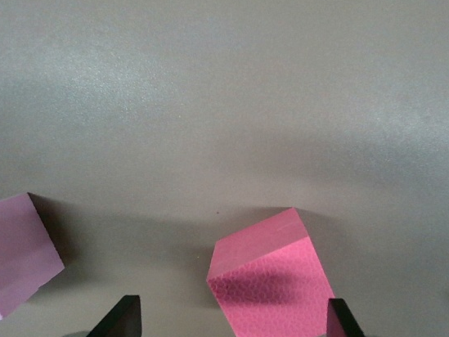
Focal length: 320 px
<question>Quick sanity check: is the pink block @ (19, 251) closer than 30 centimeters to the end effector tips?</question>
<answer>Yes.</answer>
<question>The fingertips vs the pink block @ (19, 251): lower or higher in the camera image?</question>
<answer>Lower.</answer>
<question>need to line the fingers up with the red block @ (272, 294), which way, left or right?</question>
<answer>Right.</answer>
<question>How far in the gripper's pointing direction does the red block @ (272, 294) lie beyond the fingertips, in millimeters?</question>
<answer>12 millimeters.</answer>
